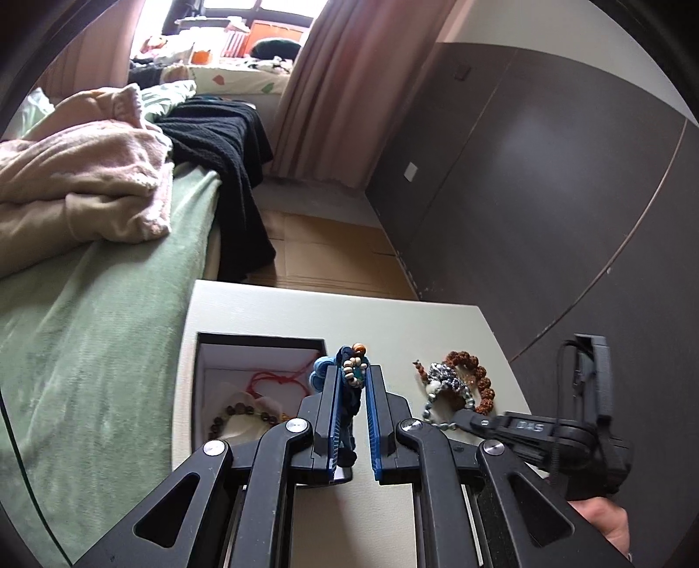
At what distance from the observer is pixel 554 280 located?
1.887 feet

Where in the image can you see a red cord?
[266,380]

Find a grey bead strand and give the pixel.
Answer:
[441,385]

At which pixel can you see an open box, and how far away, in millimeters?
(205, 349), 191 millimeters

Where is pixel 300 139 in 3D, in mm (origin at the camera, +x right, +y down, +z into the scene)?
(-283, -903, 1261)

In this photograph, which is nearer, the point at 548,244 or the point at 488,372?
the point at 488,372

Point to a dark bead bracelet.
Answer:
(245, 410)

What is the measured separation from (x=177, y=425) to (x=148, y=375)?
0.06 metres

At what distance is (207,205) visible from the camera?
408 millimetres

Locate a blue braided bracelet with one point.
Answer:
(347, 372)

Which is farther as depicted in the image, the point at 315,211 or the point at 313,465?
the point at 315,211

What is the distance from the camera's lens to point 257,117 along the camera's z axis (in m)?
0.87

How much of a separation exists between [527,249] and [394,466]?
0.81 metres

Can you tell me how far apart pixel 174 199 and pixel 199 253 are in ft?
0.43

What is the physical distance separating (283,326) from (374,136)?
4.743ft

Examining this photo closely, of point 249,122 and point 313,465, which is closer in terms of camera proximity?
point 313,465

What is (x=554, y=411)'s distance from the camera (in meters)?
0.53

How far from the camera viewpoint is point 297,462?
66 mm

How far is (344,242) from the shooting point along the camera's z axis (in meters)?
1.23

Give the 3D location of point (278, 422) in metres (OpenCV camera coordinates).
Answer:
(-0.061, 0.099, 0.204)

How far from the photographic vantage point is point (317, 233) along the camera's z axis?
1208 mm

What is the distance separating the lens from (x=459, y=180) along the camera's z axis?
921 millimetres

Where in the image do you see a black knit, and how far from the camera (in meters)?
(227, 148), 0.511 meters
